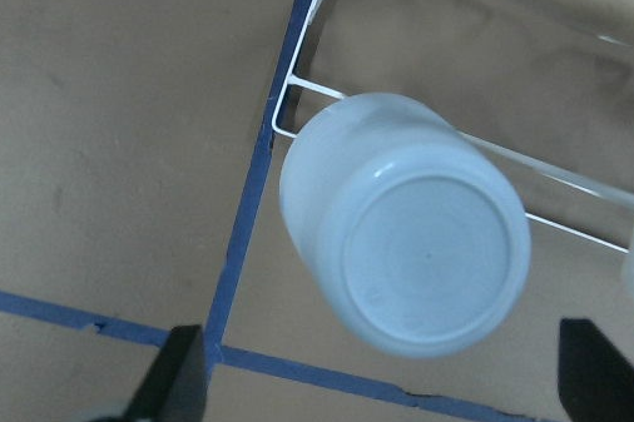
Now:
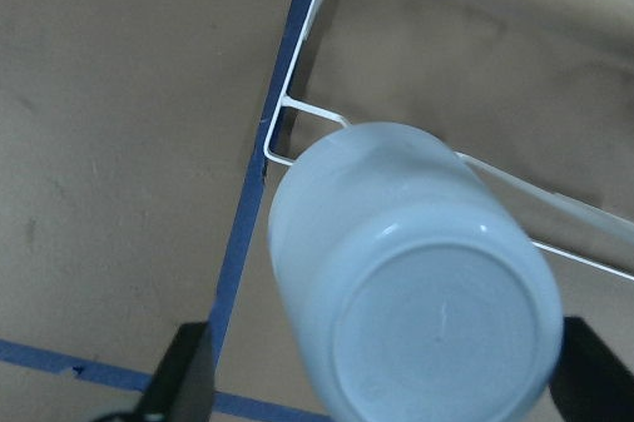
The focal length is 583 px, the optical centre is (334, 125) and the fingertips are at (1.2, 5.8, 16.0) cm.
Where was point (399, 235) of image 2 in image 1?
[396, 170]
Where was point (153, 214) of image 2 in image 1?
[170, 183]
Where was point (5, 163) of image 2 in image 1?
[35, 135]
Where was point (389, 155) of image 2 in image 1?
[386, 114]
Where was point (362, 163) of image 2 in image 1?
[367, 119]
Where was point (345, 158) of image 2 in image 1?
[351, 117]
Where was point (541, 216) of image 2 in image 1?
[523, 186]
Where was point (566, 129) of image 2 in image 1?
[546, 108]
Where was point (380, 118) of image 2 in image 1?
[378, 90]
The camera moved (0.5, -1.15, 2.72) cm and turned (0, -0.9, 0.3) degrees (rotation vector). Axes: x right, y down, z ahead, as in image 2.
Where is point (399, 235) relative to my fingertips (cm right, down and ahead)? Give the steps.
Match in image 1: (396, 170)
Lens distortion: small
Without the rotation = (396, 170) rotated by (0, 0.9, -0.3) degrees = (406, 170)
Shift in y = 170 − 235 = -65 px
Pixels from centre = 170 − 125 = 45 px
Depth = (focal length × move down − pixels from centre × move ahead) ÷ shift = (583 × (-1.15) − 45 × 2.72) ÷ (-65) = (-670.45 − 122.4) ÷ (-65) = -792.85 ÷ (-65) = 12.2 cm
Right of the camera = (x − centre x) × depth ÷ focal length = (399 − 334) × 12.2 ÷ 583 = 1.4 cm
Down from the camera = (y − centre y) × depth ÷ focal length = (235 − 125) × 12.2 ÷ 583 = 2.3 cm
From the fingertips = (right, down, depth) − fingertips = (1.4, 2.3, 12.2) − (1.2, 5.8, 16.0) = (0.2, -3.5, -3.8) cm
Would closing now pinch that exact spot? no
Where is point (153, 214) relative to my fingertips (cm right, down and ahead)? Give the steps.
Match in image 1: (170, 183)
Lens distortion: small
Without the rotation = (170, 183) rotated by (0, 0.9, -0.3) degrees = (180, 184)
Shift in y = 184 − 214 = -30 px
Pixels from centre = 184 − 125 = 59 px
Depth = (focal length × move down − pixels from centre × move ahead) ÷ shift = (583 × (-1.15) − 59 × 2.72) ÷ (-30) = (-670.45 − 160.48) ÷ (-30) = -830.93 ÷ (-30) = 27.7 cm
Right of the camera = (x − centre x) × depth ÷ focal length = (153 − 334) × 27.7 ÷ 583 = -8.6 cm
Down from the camera = (y − centre y) × depth ÷ focal length = (214 − 125) × 27.7 ÷ 583 = 4.2 cm
From the fingertips = (right, down, depth) − fingertips = (-8.6, 4.2, 27.7) − (1.2, 5.8, 16.0) = (-9.8, -1.6, 11.7) cm
Would closing now pinch that exact spot? no
